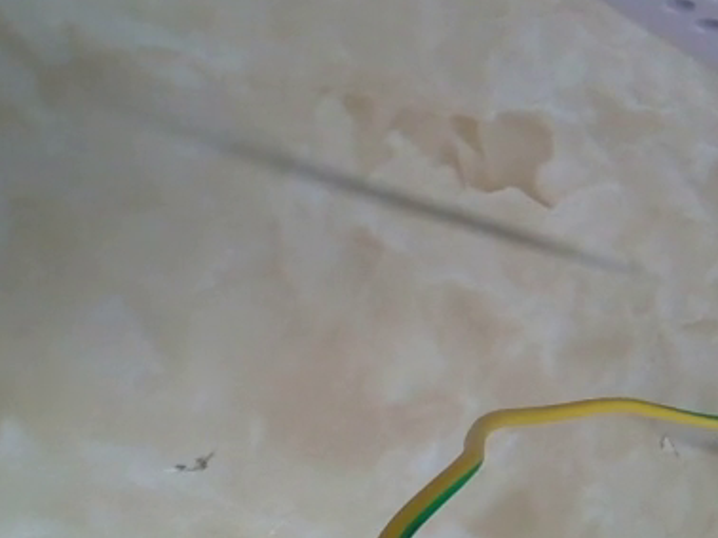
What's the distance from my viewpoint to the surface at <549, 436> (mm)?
About 241 mm.
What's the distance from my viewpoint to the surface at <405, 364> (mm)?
About 213 mm.
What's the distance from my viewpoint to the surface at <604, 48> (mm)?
About 250 mm.
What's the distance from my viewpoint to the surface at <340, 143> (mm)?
About 201 mm.
